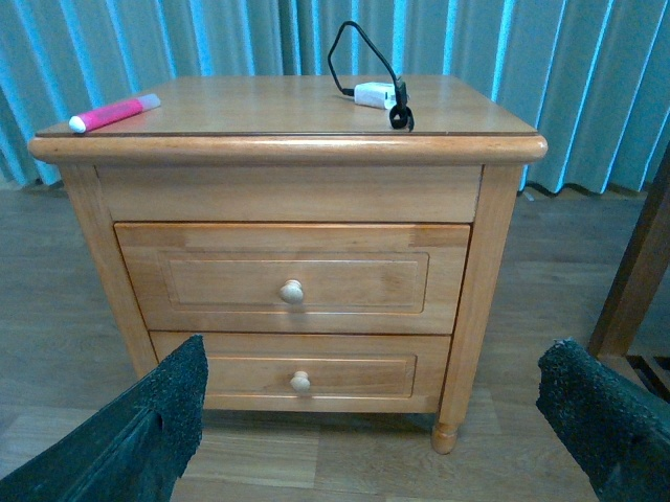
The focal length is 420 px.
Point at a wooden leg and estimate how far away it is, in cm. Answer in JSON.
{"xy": [445, 433], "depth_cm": 61.0}
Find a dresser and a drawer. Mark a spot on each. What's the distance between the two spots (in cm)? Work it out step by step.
Dresser: at (259, 214), depth ≈ 42.2 cm
Drawer: at (201, 276), depth ≈ 46.1 cm
Gap in the image plane ≈ 9.6 cm
Depth gap = 46.1 - 42.2 = 3.9 cm
Distance = √(gap in the image plane² + depth gap²) = √(9.6² + 3.9²) = 10.4 cm
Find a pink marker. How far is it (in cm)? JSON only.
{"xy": [98, 117], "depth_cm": 40.1}
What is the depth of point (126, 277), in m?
0.465
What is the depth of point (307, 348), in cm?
51.8
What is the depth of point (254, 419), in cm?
70.1
